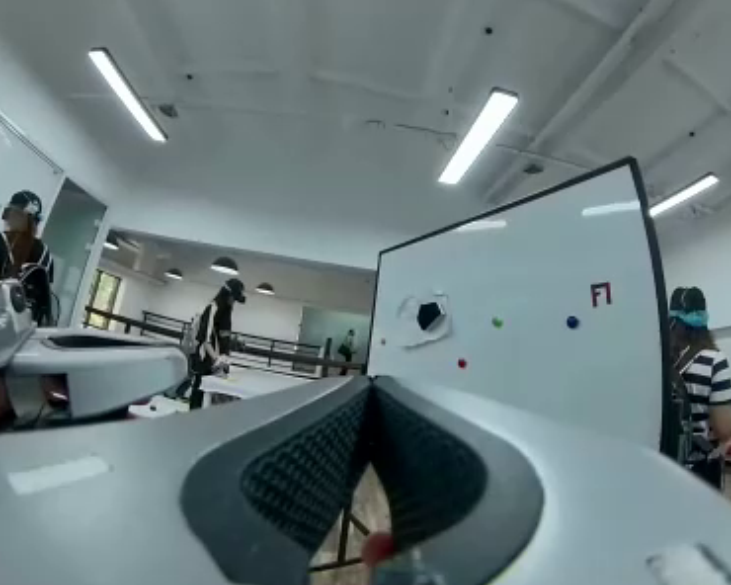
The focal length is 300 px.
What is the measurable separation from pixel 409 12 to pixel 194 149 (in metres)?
3.744

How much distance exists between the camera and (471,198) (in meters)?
4.307

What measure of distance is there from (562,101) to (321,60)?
256.8cm

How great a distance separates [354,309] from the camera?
5101 millimetres

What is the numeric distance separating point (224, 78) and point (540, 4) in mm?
3320

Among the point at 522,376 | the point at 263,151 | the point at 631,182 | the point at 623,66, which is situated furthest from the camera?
the point at 263,151

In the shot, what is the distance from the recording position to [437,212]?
427.7cm

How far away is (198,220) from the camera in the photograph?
388.3cm

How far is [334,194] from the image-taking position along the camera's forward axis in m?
4.122

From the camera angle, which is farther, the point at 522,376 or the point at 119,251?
the point at 119,251

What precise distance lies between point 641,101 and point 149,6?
4.903 metres

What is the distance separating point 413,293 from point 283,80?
2943mm

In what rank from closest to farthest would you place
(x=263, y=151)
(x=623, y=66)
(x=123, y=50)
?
(x=623, y=66) < (x=123, y=50) < (x=263, y=151)

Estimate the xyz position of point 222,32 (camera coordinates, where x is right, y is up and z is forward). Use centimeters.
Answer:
(-146.0, 246.4, 206.5)

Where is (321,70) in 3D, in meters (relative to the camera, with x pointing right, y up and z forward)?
(-0.486, 2.278, 2.530)

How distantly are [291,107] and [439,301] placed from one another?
3.245 m

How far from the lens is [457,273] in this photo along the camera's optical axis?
106.4cm

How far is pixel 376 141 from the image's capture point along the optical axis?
344.7 centimetres

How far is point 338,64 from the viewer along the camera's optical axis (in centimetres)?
242.6

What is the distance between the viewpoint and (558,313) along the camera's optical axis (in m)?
0.713

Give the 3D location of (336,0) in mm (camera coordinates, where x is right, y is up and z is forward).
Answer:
(-263, 2378, 1736)

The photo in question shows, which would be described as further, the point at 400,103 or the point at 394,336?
the point at 400,103

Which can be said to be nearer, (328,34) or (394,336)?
(394,336)
